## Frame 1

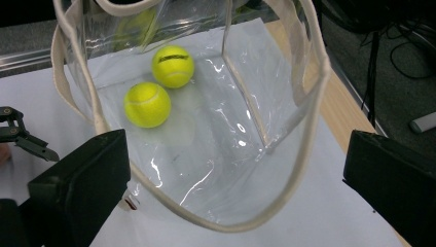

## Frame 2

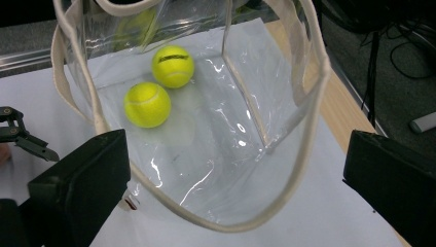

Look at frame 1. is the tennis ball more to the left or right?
Left

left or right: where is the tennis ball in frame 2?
Left

